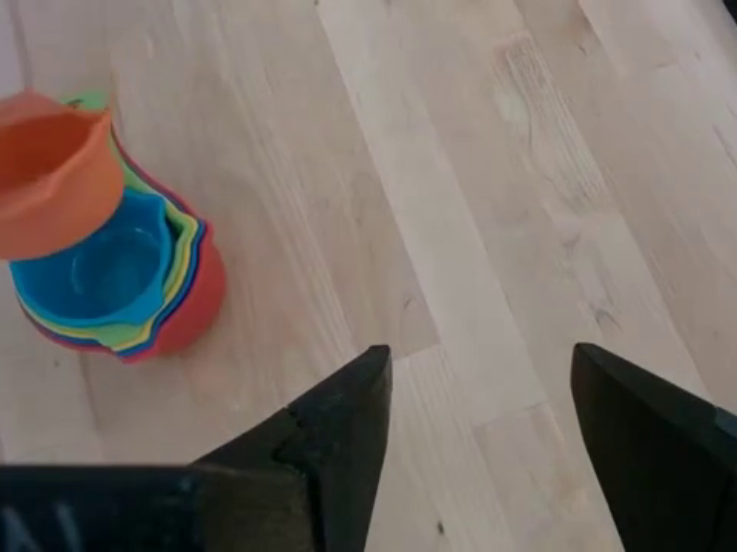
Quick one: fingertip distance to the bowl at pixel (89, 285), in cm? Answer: 21.2 centimeters
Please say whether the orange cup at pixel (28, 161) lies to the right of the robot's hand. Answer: no
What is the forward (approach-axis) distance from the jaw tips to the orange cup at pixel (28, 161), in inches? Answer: 3.1 inches
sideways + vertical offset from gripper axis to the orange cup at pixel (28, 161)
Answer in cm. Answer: left 15.0 centimeters, then up 3.4 centimeters
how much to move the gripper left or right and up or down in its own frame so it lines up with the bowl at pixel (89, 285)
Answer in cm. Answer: left 17.2 centimeters, then down 2.9 centimeters
